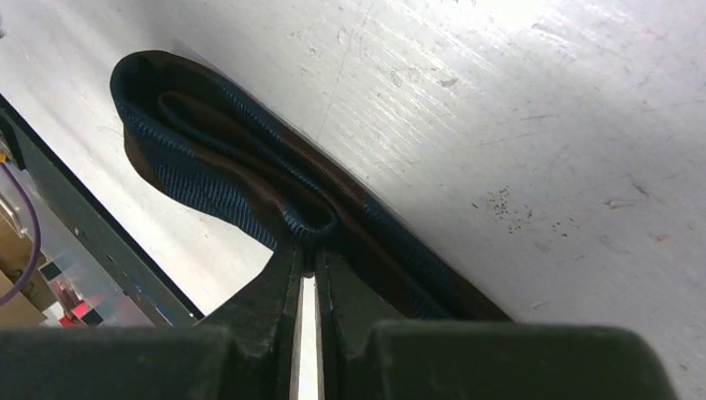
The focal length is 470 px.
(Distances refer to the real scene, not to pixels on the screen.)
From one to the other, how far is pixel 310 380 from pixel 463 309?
0.15 metres

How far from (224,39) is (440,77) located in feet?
0.22

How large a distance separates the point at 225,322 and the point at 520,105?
0.213 ft

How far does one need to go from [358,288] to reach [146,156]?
86mm

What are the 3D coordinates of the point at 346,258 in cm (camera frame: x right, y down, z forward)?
(-0.2, 1.7, 13.9)

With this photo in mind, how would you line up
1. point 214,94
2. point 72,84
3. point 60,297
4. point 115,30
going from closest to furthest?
point 214,94 → point 115,30 → point 72,84 → point 60,297

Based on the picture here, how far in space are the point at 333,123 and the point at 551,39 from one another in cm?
5.7

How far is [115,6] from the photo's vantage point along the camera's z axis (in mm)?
156

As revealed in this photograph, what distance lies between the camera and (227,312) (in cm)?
8.6

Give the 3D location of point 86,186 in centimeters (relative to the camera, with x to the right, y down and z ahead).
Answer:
(-19.7, -1.0, 32.9)

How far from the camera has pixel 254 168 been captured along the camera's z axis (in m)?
0.14

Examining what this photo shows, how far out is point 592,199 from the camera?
8.7cm

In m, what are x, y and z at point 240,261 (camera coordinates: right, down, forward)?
(-0.053, 0.029, 0.216)

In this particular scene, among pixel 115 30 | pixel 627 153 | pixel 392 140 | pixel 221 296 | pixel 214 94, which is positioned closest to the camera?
pixel 627 153

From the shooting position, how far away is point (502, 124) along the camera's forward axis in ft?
0.29

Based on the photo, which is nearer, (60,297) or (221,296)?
(221,296)

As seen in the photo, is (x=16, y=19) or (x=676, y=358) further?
(x=16, y=19)

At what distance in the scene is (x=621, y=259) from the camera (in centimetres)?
9.1

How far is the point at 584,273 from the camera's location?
9.8 cm

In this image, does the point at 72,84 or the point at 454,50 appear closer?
the point at 454,50

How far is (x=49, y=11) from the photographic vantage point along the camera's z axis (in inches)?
7.64

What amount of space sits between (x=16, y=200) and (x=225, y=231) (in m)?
0.67

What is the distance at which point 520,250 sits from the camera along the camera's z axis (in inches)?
4.12
